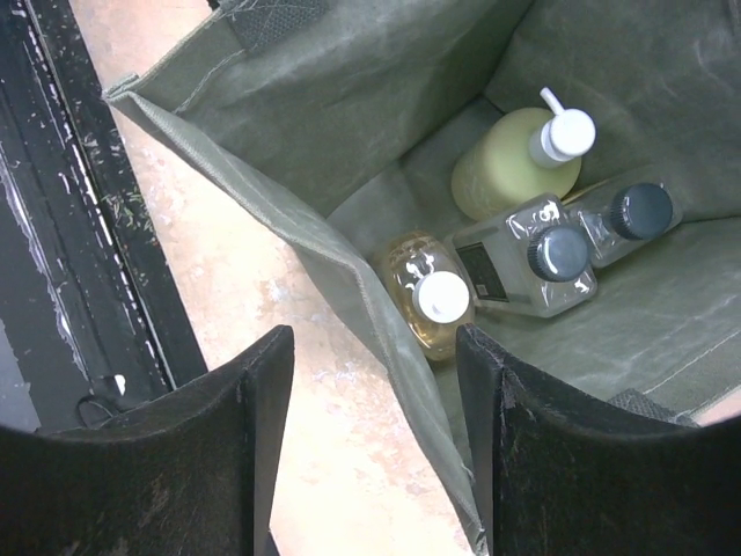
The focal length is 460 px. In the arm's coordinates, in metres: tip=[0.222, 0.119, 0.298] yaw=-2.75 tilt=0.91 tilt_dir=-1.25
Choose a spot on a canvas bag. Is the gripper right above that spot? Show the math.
Canvas bag: pixel (330, 112)
Spot straight below the gripper: (350, 303)
Offset right in the image ~ -0.017 m
Offset up in the image ~ 0.126 m
Image right, in the arm's axes = (cos(yaw), sin(yaw)) = (cos(-2.75), sin(-2.75)) = (-0.924, -0.382)
Image up, in the arm's axes = (-sin(yaw), cos(yaw)) = (0.382, -0.924)
Move = offset right * image right + offset up * image up = -0.017 * (-0.924, -0.382) + 0.126 * (0.382, -0.924) = (0.064, -0.110) m
New position = tip + move = (0.222, 0.119) + (0.064, -0.110) = (0.286, 0.009) m
Distance to move = sqrt(0.064**2 + (-0.110)**2) = 0.127 m
Lined up (within 0.02 m)? 0.127 >= 0.02, so no
